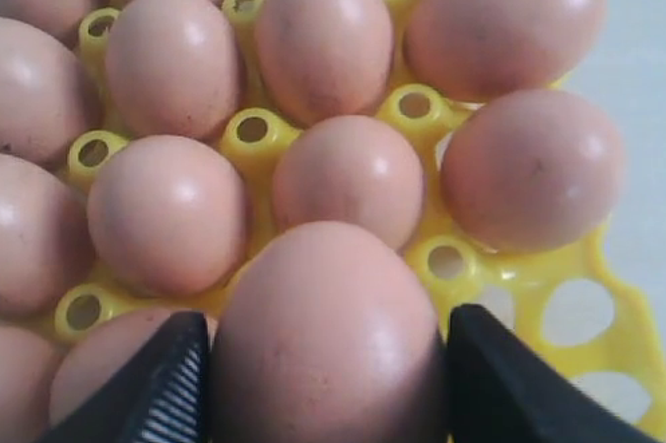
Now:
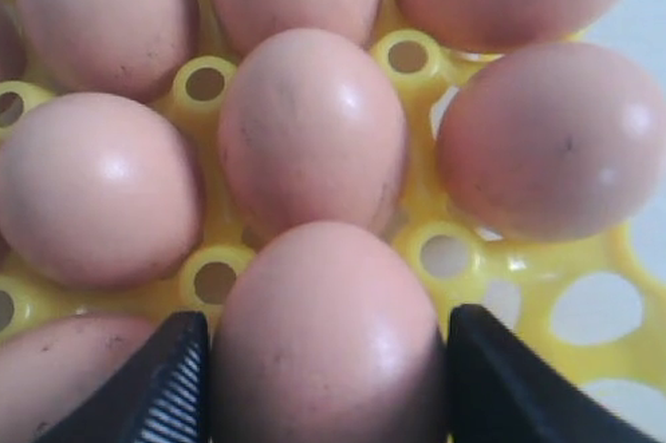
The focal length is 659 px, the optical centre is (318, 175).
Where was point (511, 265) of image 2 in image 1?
[503, 275]
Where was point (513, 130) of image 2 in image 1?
[496, 157]
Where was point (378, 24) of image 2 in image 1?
[391, 80]
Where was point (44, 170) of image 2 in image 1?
[131, 193]
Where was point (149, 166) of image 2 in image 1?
[210, 191]
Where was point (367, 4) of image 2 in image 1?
[382, 64]
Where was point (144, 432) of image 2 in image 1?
on the gripper
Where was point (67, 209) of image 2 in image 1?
[148, 223]
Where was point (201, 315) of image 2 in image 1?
on the gripper
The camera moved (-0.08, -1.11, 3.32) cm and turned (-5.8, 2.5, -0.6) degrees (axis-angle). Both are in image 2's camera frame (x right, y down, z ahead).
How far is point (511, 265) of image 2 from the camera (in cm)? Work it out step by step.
In image 1: (503, 275)
Lens distortion: small
Corrected for the turn = (503, 275) rotated by (5.8, -2.5, 0.6) degrees = (470, 209)
Disparity in y = 209 − 265 = -56 px
Pixels from centre = 209 − 175 = 34 px
Depth = (focal length × move down − pixels from centre × move ahead) ÷ disparity = (659 × (-1.11) − 34 × 3.32) ÷ (-56) = (-731.49 − 112.88) ÷ (-56) = -844.37 ÷ (-56) = 15.1 cm
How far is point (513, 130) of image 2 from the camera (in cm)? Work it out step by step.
In image 1: (496, 157)
Lens distortion: small
Corrected for the turn = (496, 157) rotated by (5.8, -2.5, 0.6) degrees = (467, 92)
Disparity in x = 467 − 513 = -46 px
Pixels from centre = 467 − 318 = 149 px
Depth = (focal length × move right − pixels from centre × move ahead) ÷ disparity = (659 × (-0.08) − 149 × 3.32) ÷ (-46) = (-52.72 − 494.68) ÷ (-46) = -547.4 ÷ (-46) = 11.9 cm
